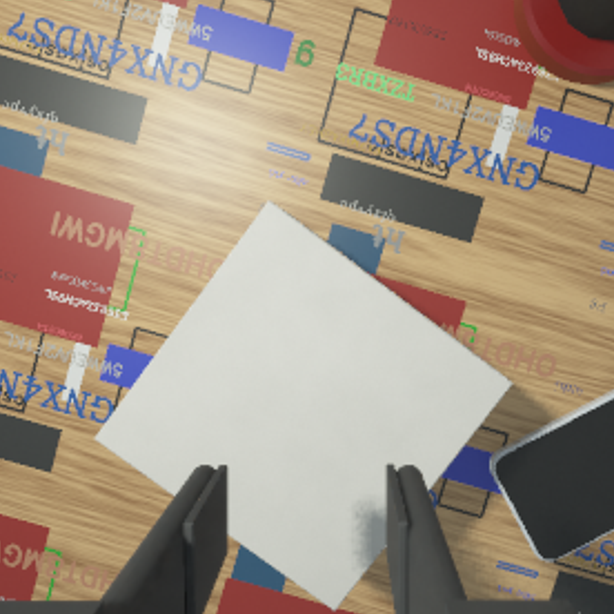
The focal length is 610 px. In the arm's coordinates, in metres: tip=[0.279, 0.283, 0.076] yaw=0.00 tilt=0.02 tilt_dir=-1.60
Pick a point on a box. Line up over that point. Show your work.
Box: at (303, 401)
Where the gripper would land: (321, 408)
Offset right in the picture ≈ -0.008 m
Offset up in the picture ≈ 0.003 m
Picture right, in the arm's axes = (cos(yaw), sin(yaw)) = (cos(0.00), sin(0.00)) = (1.000, 0.000)
Picture up, in the arm's axes = (-sin(yaw), cos(yaw)) = (0.000, 1.000)
Move = offset right × picture right + offset up × picture up = -0.008 × (1.000, 0.000) + 0.003 × (0.000, 1.000) = (-0.008, 0.003) m
Goal = tip + move = (0.279, 0.283) + (-0.008, 0.003) = (0.271, 0.286) m
Distance to move = √((-0.008)² + 0.003²) = 0.009 m
Lined up before the move (within 0.02 m)? 0.009 < 0.02, so yes
